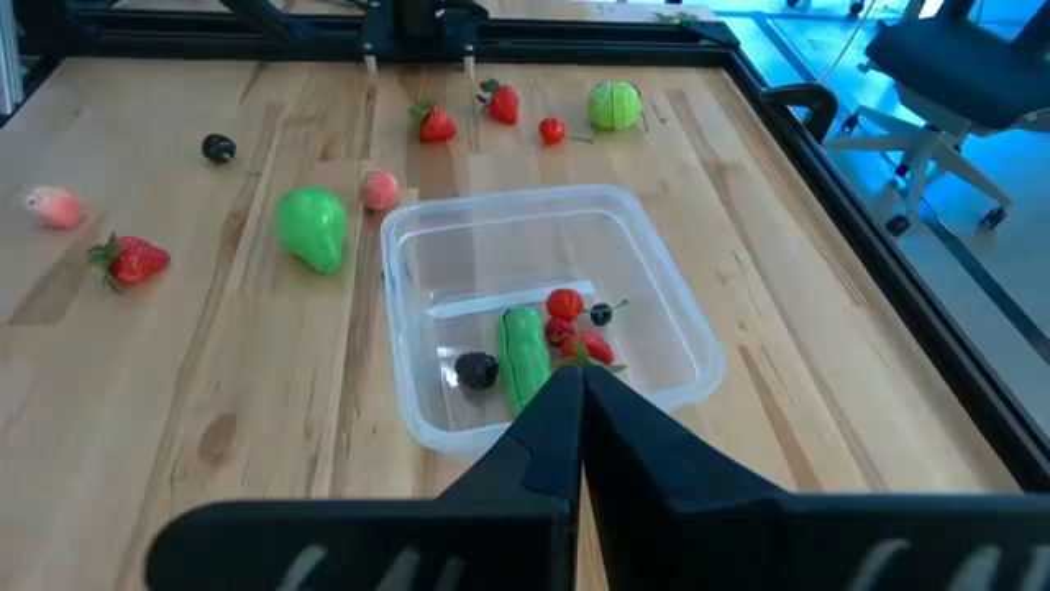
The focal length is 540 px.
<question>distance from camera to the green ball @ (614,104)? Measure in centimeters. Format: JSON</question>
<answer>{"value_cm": 51.7}</answer>
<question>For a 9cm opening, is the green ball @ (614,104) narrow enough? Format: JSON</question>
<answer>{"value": true}</answer>
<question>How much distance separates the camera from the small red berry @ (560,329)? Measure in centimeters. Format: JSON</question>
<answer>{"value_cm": 35.3}</answer>
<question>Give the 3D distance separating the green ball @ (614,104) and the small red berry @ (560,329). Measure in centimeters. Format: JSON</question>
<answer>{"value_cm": 27.2}</answer>
